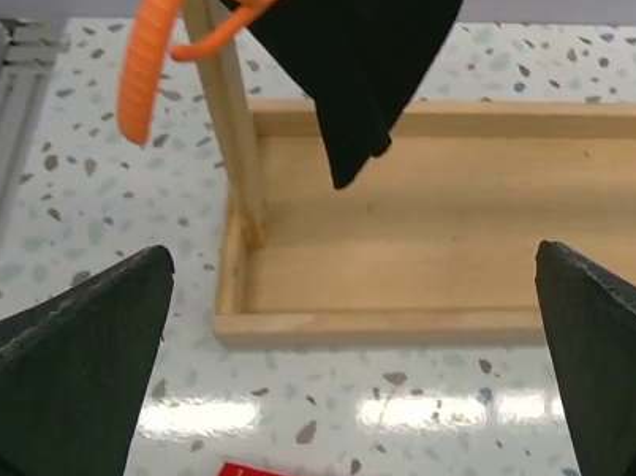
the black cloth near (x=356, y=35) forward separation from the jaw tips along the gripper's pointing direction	7.3 in
